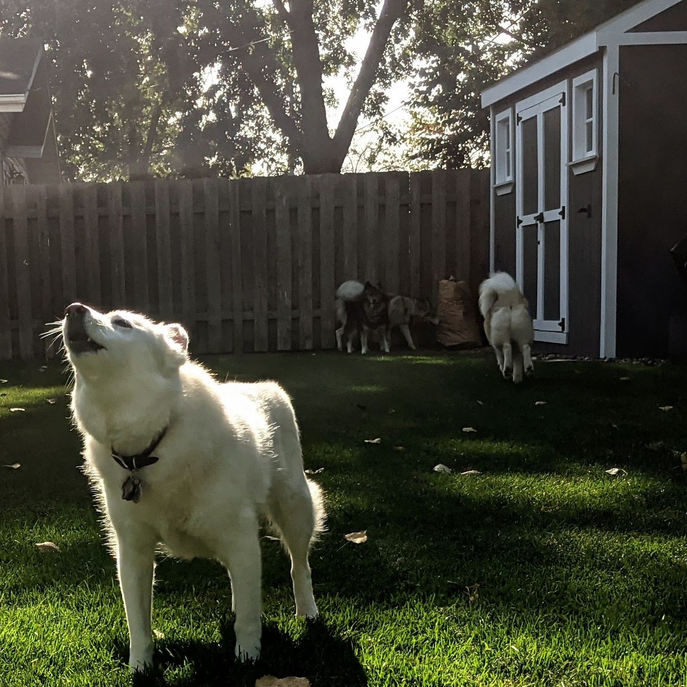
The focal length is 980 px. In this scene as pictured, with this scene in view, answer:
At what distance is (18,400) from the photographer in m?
8.05

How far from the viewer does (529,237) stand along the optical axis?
13.2 meters

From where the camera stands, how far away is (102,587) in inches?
134

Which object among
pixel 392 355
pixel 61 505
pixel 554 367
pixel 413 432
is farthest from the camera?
pixel 392 355

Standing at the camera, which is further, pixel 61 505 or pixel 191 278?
pixel 191 278

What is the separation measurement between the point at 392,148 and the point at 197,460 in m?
33.9

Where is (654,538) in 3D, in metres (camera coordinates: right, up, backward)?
(1.22, -0.76, -3.85)

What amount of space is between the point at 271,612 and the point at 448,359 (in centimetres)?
772

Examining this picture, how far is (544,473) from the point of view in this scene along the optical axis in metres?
5.05

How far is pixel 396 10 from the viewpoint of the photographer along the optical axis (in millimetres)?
26604

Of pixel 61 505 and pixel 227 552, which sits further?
pixel 61 505

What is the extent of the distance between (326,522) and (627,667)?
1.73m

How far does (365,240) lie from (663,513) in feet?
29.5

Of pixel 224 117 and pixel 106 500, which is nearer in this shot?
pixel 106 500

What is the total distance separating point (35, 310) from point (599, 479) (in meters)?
9.75

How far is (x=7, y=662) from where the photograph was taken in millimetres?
2731

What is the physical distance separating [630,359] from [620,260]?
1164 mm

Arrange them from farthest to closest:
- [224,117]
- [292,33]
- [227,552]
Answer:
1. [224,117]
2. [292,33]
3. [227,552]

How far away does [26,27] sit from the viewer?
27381 mm

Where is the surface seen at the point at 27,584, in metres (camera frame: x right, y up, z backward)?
(-1.12, -0.86, -3.44)

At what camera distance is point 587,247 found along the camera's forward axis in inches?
463

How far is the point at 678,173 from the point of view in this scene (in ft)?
37.5

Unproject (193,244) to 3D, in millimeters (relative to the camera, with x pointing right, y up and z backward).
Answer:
(-1978, 1303, -12937)
